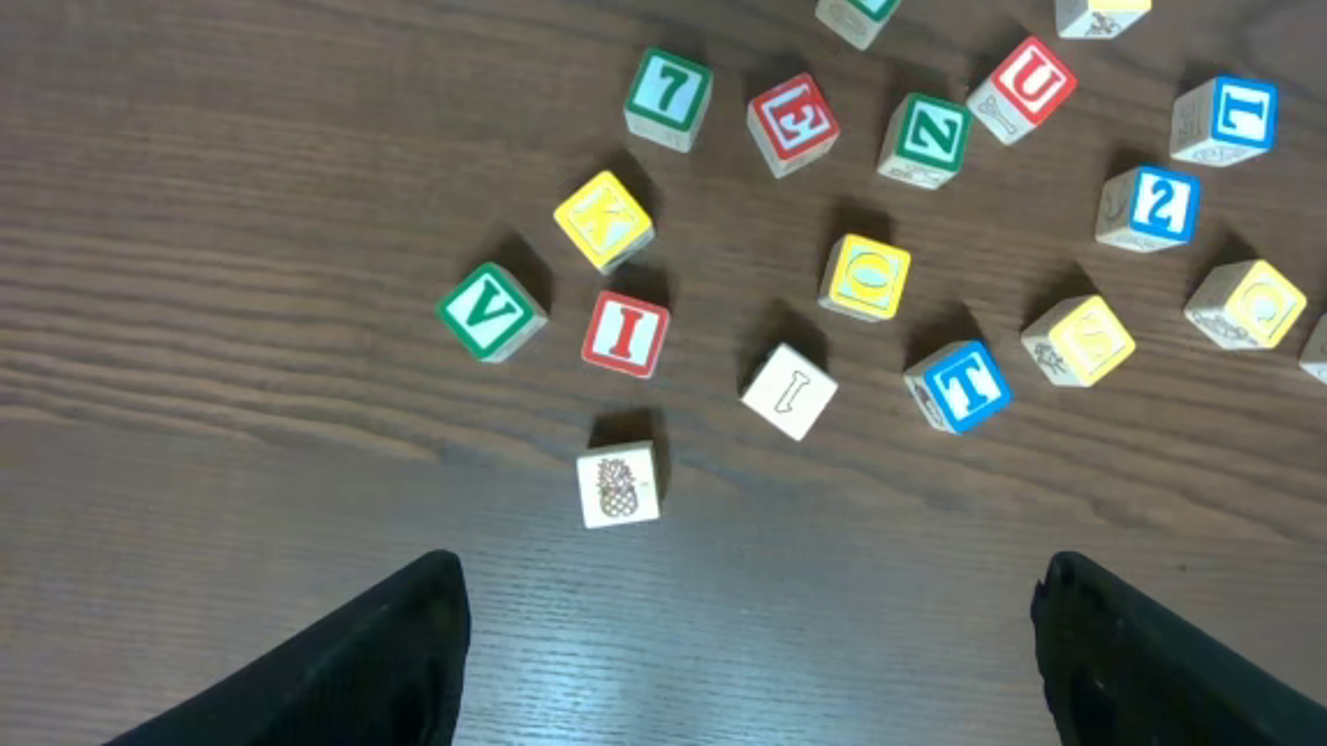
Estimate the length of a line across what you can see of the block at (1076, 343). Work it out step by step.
Real size ≈ 3.9 cm
Endpoints: (1041, 370), (1113, 316)
Size in the image = sqrt((1113 - 1041)^2 + (370 - 316)^2) = 90 px
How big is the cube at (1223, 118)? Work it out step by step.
Real size ≈ 4.0 cm
Endpoints: (1223, 77), (1223, 165)
Size in the image = 165 - 77 = 88 px
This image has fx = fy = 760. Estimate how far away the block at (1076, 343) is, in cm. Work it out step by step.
Depth = focal length * real size / size in the image = 760 * 3.9 / 90 = 32.9 cm
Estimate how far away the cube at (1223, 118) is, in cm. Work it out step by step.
Depth = focal length * real size / size in the image = 760 * 4.0 / 88 = 34.5 cm
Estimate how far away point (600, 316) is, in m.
0.310
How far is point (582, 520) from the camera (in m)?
0.335
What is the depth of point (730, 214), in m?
0.347
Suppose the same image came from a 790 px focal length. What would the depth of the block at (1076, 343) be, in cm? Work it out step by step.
Depth = focal length * real size / size in the image = 790 * 3.9 / 90 = 34.2 cm
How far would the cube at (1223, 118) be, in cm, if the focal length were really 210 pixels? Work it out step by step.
Depth = focal length * real size / size in the image = 210 * 4.0 / 88 = 9.5 cm
